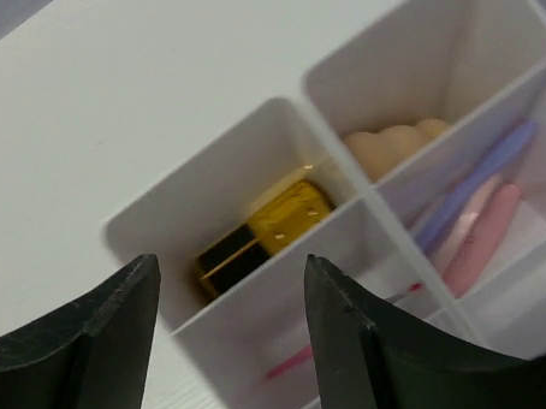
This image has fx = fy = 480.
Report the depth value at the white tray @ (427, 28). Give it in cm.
It's about 21.0 centimeters away.

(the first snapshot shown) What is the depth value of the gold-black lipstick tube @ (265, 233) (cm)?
I'd estimate 24.4 centimeters.

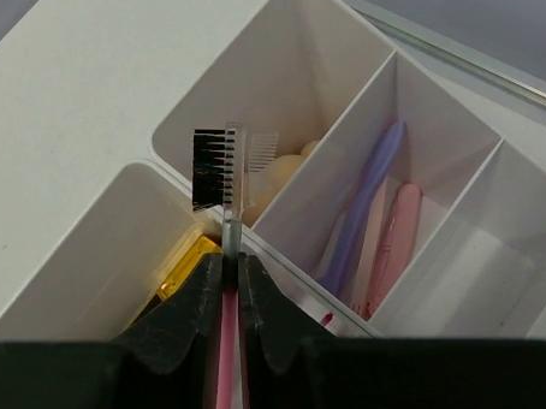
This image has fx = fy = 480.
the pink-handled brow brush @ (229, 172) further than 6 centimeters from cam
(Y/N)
Y

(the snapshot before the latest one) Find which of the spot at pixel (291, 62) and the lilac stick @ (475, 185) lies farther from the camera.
The spot at pixel (291, 62), it's more distant.

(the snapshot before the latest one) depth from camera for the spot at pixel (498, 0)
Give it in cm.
20.1 centimeters.

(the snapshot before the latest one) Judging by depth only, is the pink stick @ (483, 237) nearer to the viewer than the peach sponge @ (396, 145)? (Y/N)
N

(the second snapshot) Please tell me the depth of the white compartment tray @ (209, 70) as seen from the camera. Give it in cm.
It's roughly 17.8 centimeters from the lens.

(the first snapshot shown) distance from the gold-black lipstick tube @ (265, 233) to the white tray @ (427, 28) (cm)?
The distance is about 12.1 centimeters.

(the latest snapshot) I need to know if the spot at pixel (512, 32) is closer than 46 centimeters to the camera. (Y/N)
Y

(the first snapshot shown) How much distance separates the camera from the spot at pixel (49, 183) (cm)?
Approximately 35.1 centimeters.

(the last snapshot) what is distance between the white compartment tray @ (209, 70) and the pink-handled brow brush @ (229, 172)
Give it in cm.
Around 6.5 centimeters, point to point.

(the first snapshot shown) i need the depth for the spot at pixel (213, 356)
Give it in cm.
20.6 centimeters, roughly.

